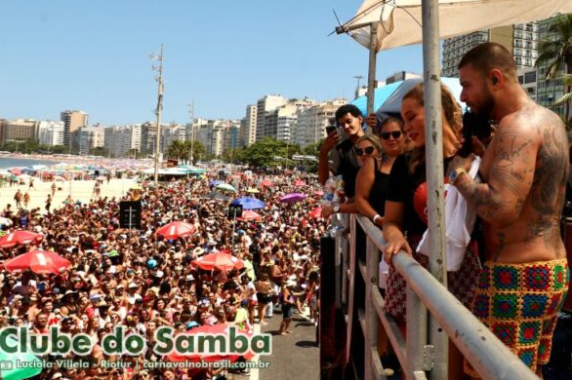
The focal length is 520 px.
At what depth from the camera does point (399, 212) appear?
7.49ft

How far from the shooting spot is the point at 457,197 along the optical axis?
6.17 ft

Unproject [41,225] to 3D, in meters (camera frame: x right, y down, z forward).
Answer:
(-11.92, 1.74, 25.22)

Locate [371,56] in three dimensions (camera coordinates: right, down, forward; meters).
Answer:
(0.77, -1.21, 4.67)

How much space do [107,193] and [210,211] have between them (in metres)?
38.1

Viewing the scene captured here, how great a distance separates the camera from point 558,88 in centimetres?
7852

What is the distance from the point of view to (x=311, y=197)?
4353cm

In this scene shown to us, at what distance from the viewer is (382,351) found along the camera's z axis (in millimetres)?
2654

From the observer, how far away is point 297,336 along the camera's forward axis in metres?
13.6

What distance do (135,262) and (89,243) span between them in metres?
3.97

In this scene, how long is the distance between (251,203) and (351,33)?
2107 cm

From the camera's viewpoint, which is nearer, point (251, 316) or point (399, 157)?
point (399, 157)

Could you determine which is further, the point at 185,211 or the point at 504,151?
the point at 185,211

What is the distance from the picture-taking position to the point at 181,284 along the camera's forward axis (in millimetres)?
13954

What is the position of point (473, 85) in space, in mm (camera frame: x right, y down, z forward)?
(690, -385, 1898)

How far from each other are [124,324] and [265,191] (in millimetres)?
39747

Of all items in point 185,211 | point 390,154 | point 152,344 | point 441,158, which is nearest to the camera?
point 441,158

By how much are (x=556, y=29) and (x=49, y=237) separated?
2908 cm

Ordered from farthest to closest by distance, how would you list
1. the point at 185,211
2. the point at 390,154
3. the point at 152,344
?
1. the point at 185,211
2. the point at 152,344
3. the point at 390,154

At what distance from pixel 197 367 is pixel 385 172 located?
20.7 ft

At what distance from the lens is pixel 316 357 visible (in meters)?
12.2

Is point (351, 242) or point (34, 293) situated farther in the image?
point (34, 293)

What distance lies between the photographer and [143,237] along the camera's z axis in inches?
864
